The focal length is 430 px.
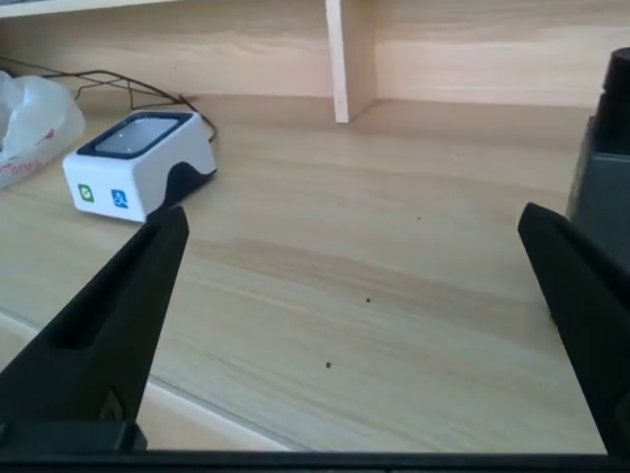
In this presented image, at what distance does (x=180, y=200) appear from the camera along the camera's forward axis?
0.438 m

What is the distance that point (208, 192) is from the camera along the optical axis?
44.6 centimetres

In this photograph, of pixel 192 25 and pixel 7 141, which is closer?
pixel 7 141

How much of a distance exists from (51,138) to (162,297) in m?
0.594

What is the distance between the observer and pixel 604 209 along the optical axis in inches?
7.71

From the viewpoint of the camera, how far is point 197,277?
1.057 ft

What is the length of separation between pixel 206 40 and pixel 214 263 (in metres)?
0.543

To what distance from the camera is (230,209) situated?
404mm

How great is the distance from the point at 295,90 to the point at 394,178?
35.5 cm

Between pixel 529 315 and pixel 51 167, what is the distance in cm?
59.2

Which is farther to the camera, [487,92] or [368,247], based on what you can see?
[487,92]

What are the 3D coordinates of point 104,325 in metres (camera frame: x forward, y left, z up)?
(0.081, 0.039, -0.017)

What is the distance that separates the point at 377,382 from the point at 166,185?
290 mm

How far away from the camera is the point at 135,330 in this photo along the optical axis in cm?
8.8

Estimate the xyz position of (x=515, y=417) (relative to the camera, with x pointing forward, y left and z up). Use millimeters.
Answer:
(194, -92, -83)

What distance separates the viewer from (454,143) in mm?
456

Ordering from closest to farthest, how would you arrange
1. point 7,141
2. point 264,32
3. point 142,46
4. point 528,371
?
point 528,371 → point 7,141 → point 264,32 → point 142,46

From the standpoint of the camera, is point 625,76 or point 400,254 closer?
point 625,76

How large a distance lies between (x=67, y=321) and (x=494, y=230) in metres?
0.298

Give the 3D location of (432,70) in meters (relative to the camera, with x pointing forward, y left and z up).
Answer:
(0.568, -0.158, 0.222)

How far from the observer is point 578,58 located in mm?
477

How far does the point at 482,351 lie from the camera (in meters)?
0.228

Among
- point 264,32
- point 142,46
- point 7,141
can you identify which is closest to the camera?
point 7,141
